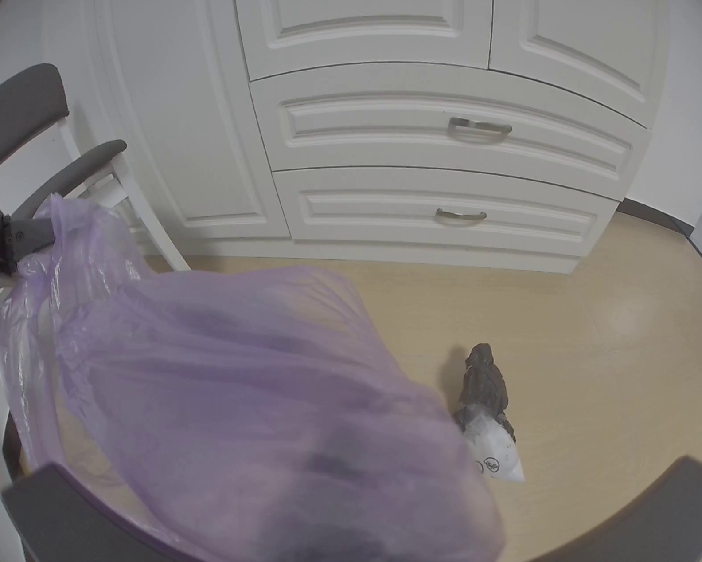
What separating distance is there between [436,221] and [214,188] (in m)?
0.532

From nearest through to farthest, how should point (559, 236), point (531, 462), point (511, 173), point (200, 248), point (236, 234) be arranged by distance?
point (531, 462) < point (511, 173) < point (559, 236) < point (236, 234) < point (200, 248)

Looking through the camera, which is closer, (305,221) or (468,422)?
(468,422)

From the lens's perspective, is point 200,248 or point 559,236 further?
point 200,248

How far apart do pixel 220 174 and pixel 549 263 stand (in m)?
0.863

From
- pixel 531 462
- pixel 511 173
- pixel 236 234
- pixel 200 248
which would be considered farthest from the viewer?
pixel 200 248

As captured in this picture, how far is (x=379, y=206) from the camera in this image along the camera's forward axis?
471 mm

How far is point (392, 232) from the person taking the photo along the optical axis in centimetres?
51.4

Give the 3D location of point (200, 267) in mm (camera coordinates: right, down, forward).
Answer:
(-491, -45, 671)

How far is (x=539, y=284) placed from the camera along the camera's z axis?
50.3 cm

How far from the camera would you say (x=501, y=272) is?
0.541m

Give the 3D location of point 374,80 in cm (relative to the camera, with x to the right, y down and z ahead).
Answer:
(3.3, -31.8, 29.2)

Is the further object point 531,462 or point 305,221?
point 305,221

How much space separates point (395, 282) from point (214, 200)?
504mm

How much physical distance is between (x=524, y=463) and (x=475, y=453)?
0.421ft

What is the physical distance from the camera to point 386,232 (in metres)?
0.517

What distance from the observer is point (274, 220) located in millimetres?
545

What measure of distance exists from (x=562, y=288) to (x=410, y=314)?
0.455 m

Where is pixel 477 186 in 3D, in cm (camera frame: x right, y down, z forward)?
(24.7, -18.5, 39.3)

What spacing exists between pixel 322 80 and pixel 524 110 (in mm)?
340

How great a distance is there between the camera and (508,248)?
18.93 inches

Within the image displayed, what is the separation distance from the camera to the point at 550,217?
0.394 metres

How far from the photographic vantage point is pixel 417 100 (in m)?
0.305
